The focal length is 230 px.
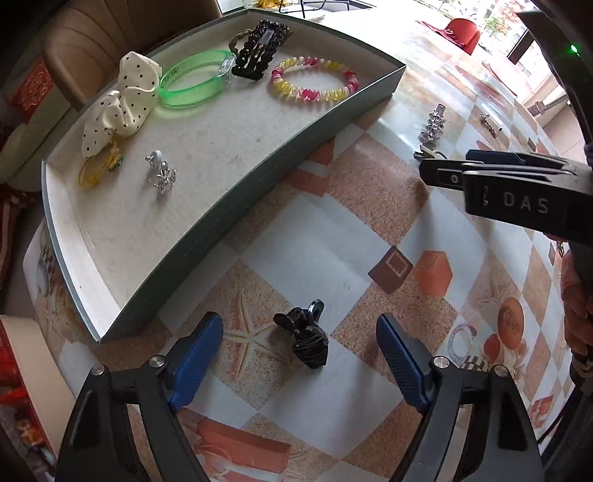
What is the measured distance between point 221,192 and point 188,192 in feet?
0.07

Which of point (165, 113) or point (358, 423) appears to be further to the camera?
point (165, 113)

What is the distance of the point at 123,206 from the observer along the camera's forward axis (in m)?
0.12

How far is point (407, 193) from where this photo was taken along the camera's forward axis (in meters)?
0.14

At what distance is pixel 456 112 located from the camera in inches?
6.65

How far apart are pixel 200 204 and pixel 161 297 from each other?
59mm

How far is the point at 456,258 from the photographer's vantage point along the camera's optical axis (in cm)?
13.3

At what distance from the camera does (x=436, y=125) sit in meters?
0.15

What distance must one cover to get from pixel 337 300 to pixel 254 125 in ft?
0.42

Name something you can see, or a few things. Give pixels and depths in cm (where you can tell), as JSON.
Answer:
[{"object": "black clip", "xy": [259, 46]}, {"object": "green bangle", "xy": [195, 80]}, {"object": "pink-yellow spiral bracelet", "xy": [315, 83]}, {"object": "grey-green tray", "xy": [259, 174], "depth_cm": 10.7}, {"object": "dotted scrunchie", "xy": [119, 100]}]

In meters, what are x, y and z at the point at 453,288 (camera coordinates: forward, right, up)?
(0.128, 0.104, -0.023)

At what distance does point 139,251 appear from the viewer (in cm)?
12.0

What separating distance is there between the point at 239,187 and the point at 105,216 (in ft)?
0.39

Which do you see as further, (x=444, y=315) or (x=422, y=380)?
(x=444, y=315)

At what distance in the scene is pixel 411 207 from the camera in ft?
0.45

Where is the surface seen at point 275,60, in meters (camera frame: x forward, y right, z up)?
(0.158, -0.022, 0.182)

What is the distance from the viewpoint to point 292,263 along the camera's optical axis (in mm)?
126

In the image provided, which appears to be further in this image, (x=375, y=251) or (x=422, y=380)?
(x=375, y=251)
